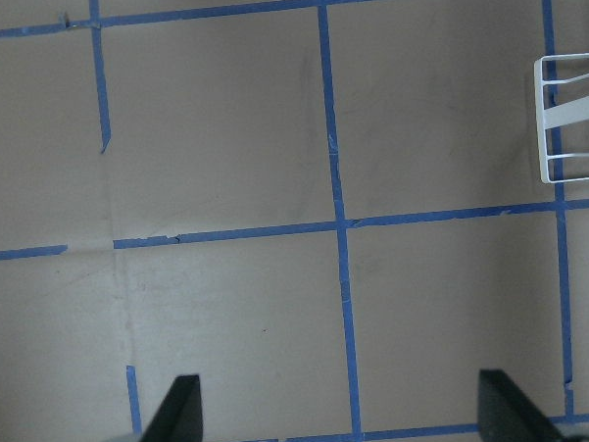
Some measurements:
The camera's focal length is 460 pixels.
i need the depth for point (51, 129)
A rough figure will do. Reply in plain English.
About 0.50 m.

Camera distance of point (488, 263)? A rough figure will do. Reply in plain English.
It's about 0.50 m away.

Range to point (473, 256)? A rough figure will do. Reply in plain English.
I'd estimate 0.50 m.

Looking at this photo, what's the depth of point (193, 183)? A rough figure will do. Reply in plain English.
The camera is 0.50 m from point (193, 183).

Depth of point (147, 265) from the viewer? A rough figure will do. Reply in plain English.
Roughly 0.51 m.

